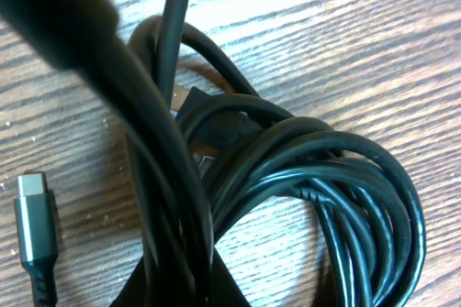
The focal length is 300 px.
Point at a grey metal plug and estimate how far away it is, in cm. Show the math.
Location: (33, 226)
Edge pixels: (20, 246), (56, 243)
Span in pixels = √((56 - 20)² + (246 - 243)²) = 36 px
Physical span ≈ 1.2 cm
Depth = focal length · physical span / span in pixels = 300 · 1.2 / 36 = 10.0 cm
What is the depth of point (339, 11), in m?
0.100
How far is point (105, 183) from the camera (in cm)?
10.5
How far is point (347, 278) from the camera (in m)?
0.108
